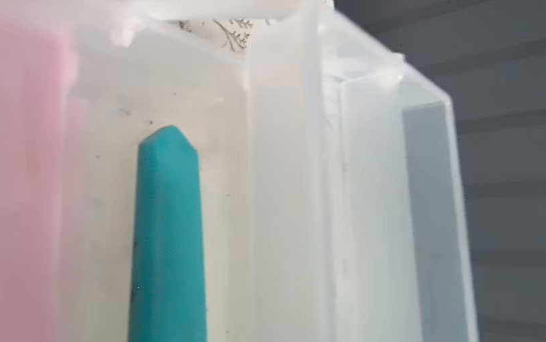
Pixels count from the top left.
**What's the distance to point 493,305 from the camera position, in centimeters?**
That's 48.0 centimeters.

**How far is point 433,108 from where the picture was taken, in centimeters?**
It's 19.0 centimeters away.

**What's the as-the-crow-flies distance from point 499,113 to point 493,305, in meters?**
Straight line: 0.162 meters.

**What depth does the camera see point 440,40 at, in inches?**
About 19.3 inches from the camera.

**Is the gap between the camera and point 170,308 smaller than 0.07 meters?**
No.

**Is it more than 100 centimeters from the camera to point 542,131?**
No.

